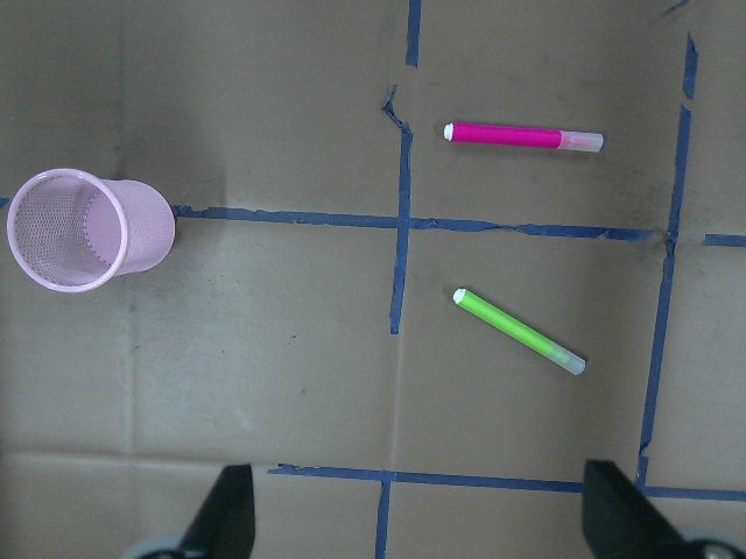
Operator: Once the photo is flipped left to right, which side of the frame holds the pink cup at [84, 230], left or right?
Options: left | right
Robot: right
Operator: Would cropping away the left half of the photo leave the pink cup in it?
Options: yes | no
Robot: no
